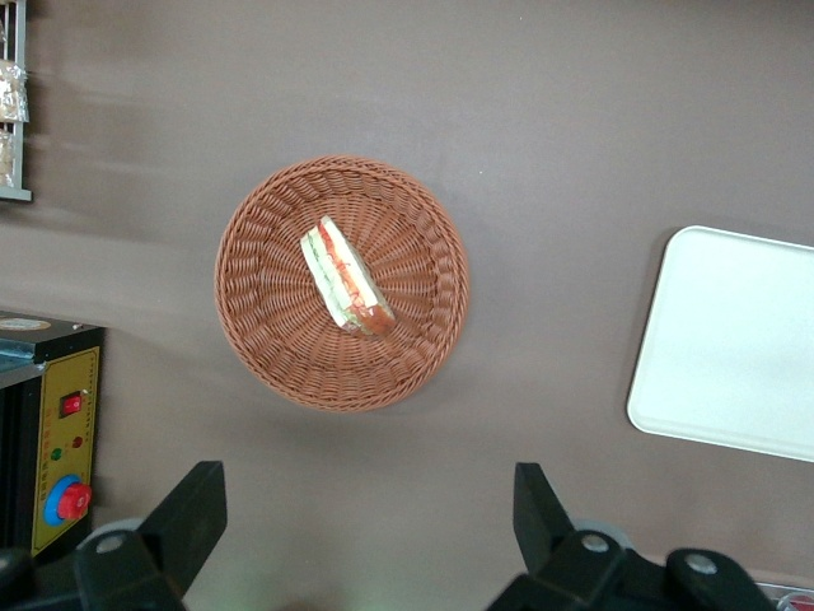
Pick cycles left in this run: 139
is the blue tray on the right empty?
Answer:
The tray on the right is white, not blue, and the part in view is empty.
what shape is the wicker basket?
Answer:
The wicker basket is round.
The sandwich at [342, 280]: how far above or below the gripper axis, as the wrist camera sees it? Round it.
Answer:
3 centimeters up.
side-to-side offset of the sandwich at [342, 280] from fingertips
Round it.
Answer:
6 centimeters to the left.
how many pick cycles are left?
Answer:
139 pick cycles
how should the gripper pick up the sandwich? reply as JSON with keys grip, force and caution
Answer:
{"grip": "close across the narrow sides", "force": "light", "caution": "don't squash the bread or squeeze out the filling"}
